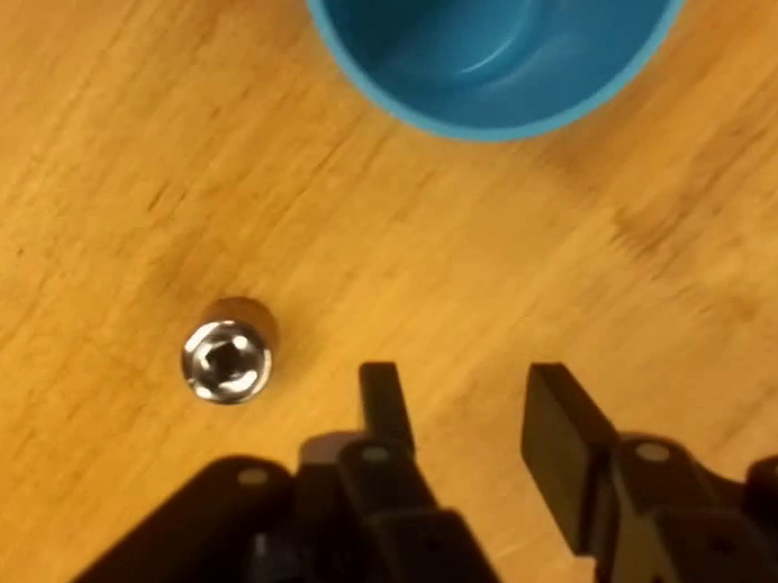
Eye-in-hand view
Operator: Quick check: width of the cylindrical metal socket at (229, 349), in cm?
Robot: Maybe 2.6 cm.
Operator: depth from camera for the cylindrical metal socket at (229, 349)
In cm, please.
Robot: It's roughly 24.0 cm from the lens.
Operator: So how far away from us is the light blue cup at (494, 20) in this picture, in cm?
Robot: That's 23.6 cm.
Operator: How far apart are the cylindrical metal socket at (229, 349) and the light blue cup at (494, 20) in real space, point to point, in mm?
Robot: About 121 mm.
